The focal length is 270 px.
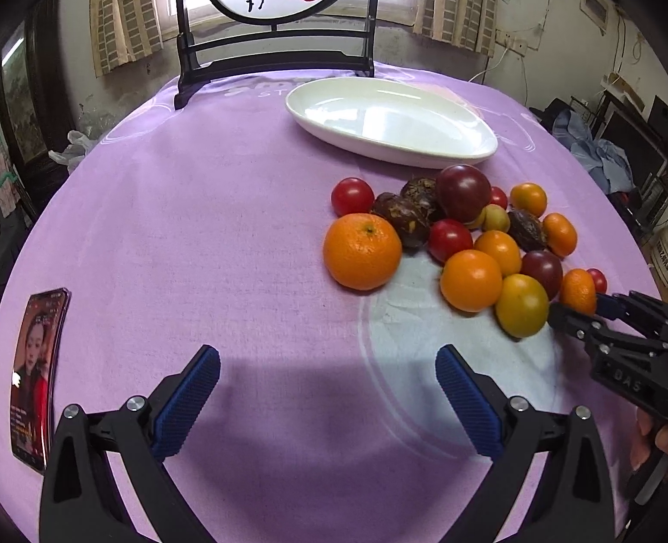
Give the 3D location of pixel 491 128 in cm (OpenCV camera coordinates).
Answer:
(25.7, -23.2, 32.8)

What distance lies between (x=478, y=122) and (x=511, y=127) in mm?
155

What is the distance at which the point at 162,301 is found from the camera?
0.146m

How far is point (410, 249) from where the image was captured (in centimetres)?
18.2

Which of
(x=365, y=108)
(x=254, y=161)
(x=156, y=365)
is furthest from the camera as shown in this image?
(x=365, y=108)

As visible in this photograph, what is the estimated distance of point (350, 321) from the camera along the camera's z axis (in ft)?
0.489

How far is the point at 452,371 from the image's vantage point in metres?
0.094

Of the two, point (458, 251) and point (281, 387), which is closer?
point (281, 387)

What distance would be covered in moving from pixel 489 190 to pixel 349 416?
6.62 inches

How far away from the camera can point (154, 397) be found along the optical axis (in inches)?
2.61

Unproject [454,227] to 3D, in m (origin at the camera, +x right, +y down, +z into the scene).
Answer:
(0.080, -0.029, 0.162)

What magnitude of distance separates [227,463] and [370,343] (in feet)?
0.333

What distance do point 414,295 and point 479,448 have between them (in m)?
0.107

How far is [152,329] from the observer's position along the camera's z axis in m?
0.135

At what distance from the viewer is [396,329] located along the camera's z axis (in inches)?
5.80

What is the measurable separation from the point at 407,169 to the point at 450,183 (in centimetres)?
9.0

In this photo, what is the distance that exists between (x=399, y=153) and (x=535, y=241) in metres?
0.139

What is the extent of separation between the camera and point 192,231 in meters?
0.179

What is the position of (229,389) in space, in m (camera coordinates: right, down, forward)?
(-0.055, 0.062, 0.122)

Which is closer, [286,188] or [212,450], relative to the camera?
[212,450]

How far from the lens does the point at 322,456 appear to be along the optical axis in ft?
0.348

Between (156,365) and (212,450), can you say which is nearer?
(212,450)

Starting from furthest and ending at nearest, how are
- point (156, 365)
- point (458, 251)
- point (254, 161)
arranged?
point (254, 161), point (458, 251), point (156, 365)
